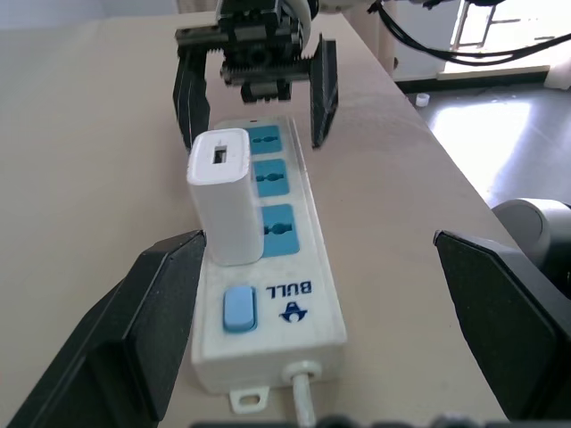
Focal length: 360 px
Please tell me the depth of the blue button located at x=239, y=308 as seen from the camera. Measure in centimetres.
13.6 centimeters
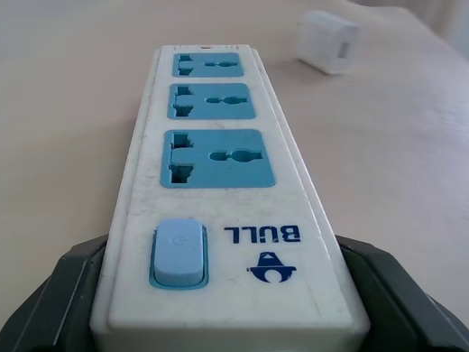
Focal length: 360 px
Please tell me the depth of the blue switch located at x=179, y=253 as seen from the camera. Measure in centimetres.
7.7 centimeters
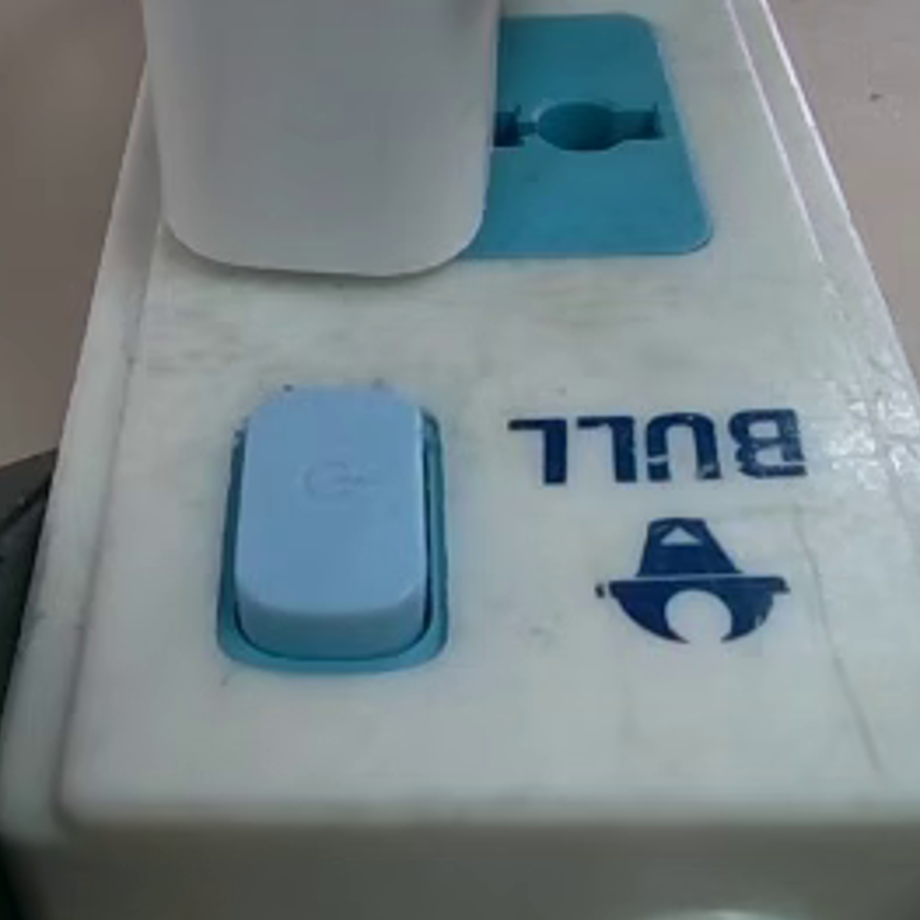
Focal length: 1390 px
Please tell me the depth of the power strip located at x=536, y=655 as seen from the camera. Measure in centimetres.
7.9 centimeters
